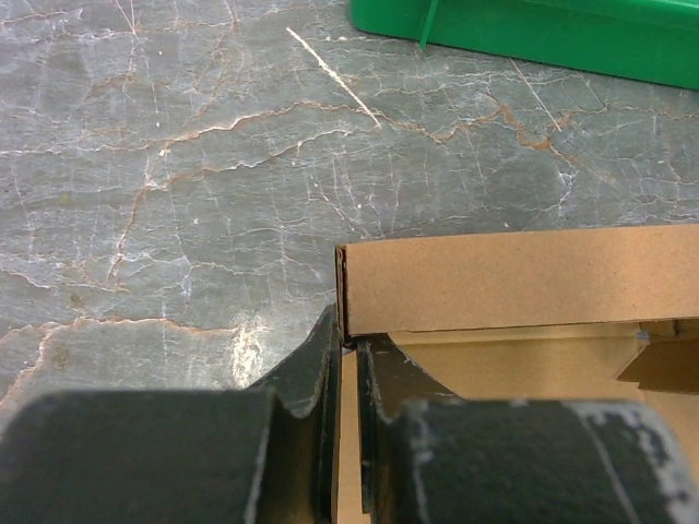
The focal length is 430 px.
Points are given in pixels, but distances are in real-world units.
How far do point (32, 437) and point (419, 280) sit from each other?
0.087m

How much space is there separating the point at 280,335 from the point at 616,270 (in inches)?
5.10

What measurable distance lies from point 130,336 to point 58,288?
0.039 meters

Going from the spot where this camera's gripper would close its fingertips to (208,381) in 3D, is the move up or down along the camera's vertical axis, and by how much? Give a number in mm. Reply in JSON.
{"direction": "down", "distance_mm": 31}

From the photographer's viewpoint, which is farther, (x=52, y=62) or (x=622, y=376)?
(x=52, y=62)

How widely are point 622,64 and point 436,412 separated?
230mm

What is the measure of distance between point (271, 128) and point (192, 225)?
58 millimetres

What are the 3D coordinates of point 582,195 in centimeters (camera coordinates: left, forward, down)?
(-10.9, 20.4, -3.2)

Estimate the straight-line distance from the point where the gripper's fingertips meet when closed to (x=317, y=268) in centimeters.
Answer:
4.8

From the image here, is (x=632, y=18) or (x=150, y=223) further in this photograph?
(x=150, y=223)

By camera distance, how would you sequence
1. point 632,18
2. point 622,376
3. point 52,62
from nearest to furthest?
point 632,18 < point 622,376 < point 52,62

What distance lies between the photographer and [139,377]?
0.591ft

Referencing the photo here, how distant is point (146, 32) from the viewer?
0.683 ft

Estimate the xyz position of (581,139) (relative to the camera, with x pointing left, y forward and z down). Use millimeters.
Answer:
(-111, 209, -61)

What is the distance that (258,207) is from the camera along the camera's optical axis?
0.195 m

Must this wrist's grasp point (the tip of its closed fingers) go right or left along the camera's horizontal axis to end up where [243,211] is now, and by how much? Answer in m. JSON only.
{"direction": "left", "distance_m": 0.049}

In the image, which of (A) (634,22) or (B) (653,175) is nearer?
(A) (634,22)

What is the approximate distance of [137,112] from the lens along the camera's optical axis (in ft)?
0.658

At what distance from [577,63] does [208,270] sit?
0.202 meters

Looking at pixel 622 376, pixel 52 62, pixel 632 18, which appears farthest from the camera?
pixel 52 62

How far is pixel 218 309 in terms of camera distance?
187 mm

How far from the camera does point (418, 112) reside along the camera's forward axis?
207 millimetres

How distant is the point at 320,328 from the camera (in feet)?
0.405

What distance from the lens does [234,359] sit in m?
0.183

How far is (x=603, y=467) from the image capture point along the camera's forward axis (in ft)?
0.099

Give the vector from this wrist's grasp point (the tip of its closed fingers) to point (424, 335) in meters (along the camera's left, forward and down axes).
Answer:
(-0.032, 0.036, 0.012)

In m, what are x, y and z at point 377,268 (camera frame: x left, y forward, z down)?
(-0.005, 0.109, 0.001)
